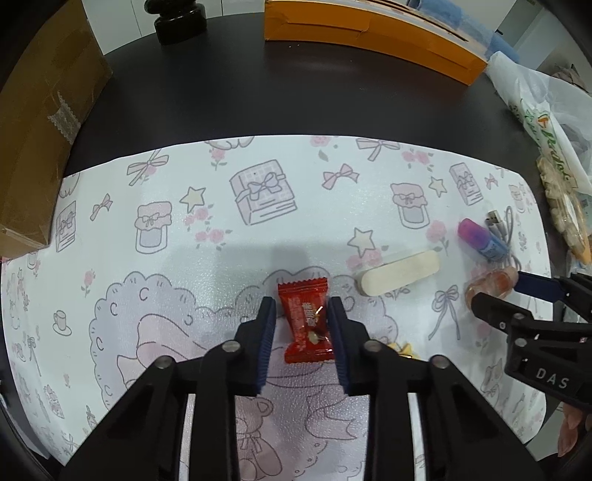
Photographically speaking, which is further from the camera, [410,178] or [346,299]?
[410,178]

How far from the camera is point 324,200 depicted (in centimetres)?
14.8

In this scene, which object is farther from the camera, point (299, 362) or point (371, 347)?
point (299, 362)

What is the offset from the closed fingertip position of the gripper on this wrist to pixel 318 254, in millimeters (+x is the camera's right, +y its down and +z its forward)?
(10, -29, 8)

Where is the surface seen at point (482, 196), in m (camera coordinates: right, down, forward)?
(0.179, -0.048, 0.170)

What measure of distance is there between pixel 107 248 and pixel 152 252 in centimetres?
4.7

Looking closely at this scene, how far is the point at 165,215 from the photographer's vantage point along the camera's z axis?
13.4 centimetres

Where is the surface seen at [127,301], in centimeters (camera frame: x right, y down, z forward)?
(-11.8, 3.8, 11.7)

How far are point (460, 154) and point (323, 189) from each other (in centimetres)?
16.2

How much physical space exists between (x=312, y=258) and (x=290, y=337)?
49mm

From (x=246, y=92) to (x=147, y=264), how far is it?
0.164m

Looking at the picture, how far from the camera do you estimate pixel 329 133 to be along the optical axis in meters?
0.163

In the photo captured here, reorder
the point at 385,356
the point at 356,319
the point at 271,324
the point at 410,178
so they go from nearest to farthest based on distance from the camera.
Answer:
the point at 385,356, the point at 271,324, the point at 356,319, the point at 410,178

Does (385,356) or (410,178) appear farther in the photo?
(410,178)

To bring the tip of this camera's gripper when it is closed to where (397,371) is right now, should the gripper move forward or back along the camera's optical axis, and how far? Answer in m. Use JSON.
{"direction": "back", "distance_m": 0.067}

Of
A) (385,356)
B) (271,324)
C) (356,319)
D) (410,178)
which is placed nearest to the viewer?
(385,356)

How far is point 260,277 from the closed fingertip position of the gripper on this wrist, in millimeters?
29

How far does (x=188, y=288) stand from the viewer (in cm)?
12.5

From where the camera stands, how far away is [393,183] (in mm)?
158

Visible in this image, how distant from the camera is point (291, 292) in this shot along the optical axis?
124mm

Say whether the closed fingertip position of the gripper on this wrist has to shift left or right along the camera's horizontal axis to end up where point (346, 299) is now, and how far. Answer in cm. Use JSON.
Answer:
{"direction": "right", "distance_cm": 2.7}

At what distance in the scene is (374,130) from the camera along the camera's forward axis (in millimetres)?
170

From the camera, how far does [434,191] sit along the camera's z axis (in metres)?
0.161

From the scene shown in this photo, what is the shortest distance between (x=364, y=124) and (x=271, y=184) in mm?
98

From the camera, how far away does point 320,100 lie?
172mm

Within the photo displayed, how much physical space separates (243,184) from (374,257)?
0.099 metres

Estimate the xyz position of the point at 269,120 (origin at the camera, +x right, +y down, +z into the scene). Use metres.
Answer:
(-0.026, -0.099, 0.161)
